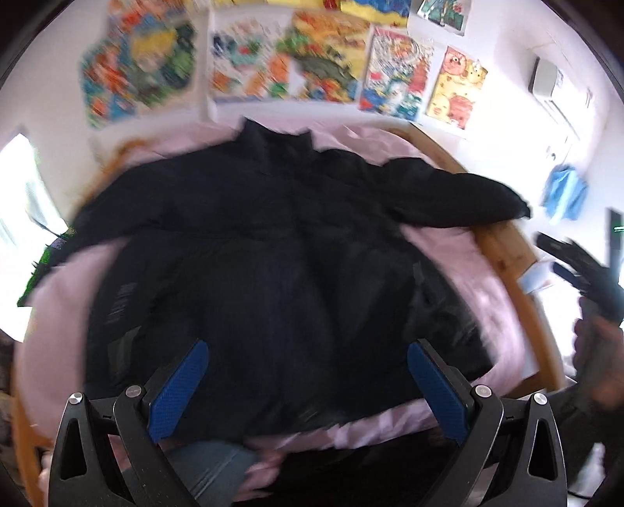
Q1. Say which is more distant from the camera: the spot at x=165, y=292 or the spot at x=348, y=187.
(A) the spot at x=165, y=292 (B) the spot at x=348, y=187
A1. (B)

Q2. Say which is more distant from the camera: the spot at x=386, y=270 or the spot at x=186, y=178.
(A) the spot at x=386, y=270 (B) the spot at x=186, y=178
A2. (B)

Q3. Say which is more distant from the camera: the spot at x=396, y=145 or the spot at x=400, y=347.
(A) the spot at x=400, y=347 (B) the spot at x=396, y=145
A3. (B)

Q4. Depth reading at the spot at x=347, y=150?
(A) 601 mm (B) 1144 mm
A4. (A)

